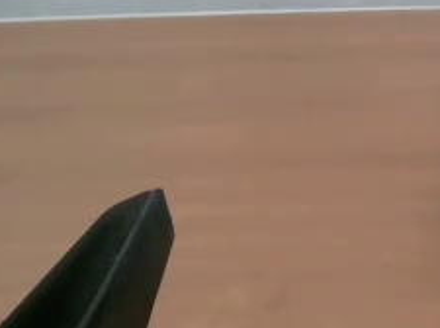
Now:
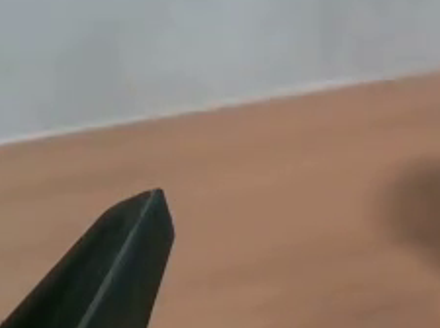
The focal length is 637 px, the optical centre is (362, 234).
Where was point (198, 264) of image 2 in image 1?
[355, 145]
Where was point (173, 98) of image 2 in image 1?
out of view
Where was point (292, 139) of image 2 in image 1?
out of view
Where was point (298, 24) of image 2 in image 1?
out of view
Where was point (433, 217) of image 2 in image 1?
out of view
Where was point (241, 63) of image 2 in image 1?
out of view
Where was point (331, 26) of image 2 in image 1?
out of view
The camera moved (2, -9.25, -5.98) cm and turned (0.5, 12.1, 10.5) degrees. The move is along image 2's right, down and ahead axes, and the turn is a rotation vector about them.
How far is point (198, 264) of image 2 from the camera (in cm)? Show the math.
In image 1: (355, 145)
Lens distortion: small
With the camera's turn undone = (355, 145) rotated by (-0.5, -12.1, -10.5) degrees = (203, 164)
Disparity in y = 164 - 264 = -100 px
Pixels from centre = 164 - 234 = -70 px
Depth = (focal length · move down - pixels from centre · move ahead) / disparity = (637 · (-9.25) - (-70) · (-5.98)) / (-100) = (-5892.25 - 418.6) / (-100) = -6310.85 / (-100) = 63.1 cm
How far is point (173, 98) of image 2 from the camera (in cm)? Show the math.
In image 1: out of view, so can't triangulate
Depth by eye ≈ 83.6 cm
